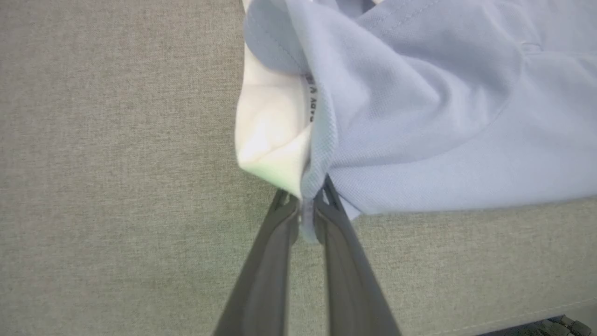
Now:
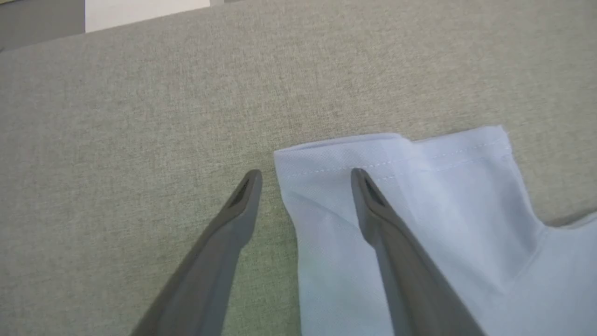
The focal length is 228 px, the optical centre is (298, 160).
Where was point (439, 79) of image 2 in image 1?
out of view
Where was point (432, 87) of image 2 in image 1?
out of view
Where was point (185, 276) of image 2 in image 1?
on the gripper
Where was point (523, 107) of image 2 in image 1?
out of view
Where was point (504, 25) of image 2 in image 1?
out of view
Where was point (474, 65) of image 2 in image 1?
out of view
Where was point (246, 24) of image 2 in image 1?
out of view
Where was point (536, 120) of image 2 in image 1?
out of view
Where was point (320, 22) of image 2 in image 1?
out of view
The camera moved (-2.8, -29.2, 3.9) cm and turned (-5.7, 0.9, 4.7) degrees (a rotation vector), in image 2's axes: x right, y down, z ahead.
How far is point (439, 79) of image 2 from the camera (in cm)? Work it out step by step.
Match in image 1: out of view, so can't triangulate
Depth by eye ~ 12.6 cm
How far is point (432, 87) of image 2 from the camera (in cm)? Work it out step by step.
Match in image 1: out of view, so can't triangulate
Depth by eye ~ 12.5 cm
